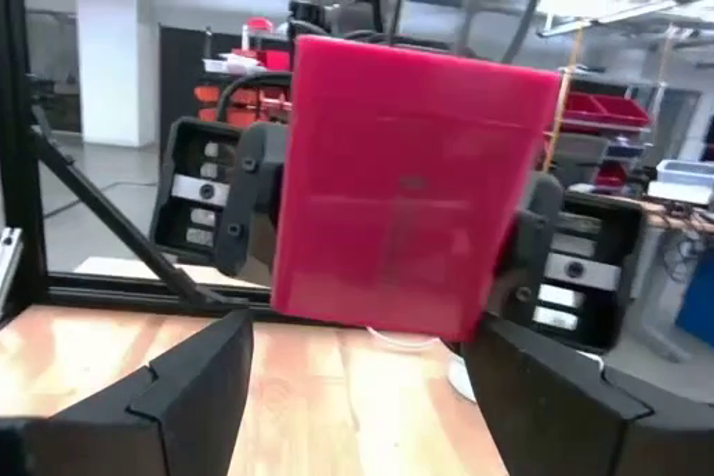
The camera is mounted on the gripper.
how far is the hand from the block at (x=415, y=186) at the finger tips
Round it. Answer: 0.04 meters
